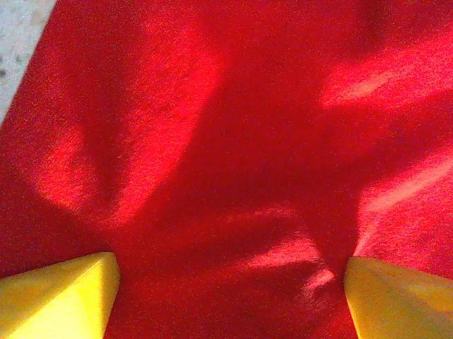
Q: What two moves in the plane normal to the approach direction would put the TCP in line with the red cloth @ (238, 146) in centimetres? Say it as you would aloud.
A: right by zero centimetres / up by four centimetres
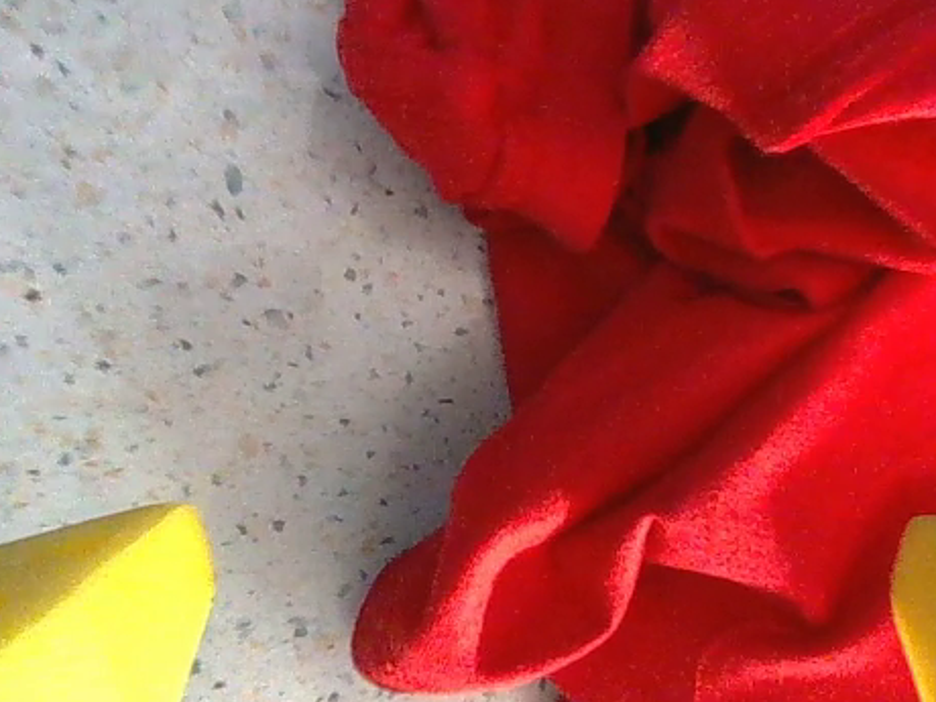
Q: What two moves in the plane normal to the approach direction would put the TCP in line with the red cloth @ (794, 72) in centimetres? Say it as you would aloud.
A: right by three centimetres / up by five centimetres
